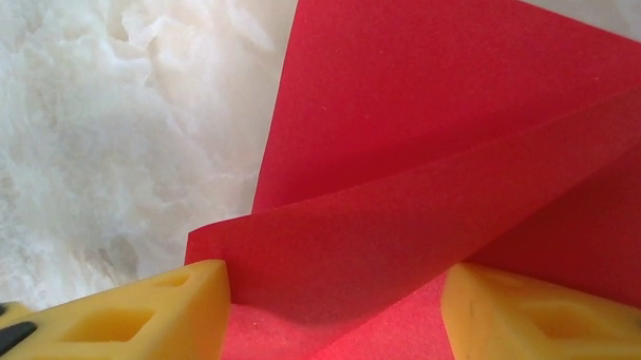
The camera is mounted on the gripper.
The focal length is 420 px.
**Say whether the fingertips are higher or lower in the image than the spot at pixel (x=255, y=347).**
Higher

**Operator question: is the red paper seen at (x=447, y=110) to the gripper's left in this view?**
No

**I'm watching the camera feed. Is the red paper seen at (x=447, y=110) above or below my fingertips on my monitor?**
Above

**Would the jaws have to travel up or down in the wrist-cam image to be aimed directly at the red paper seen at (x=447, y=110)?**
Up

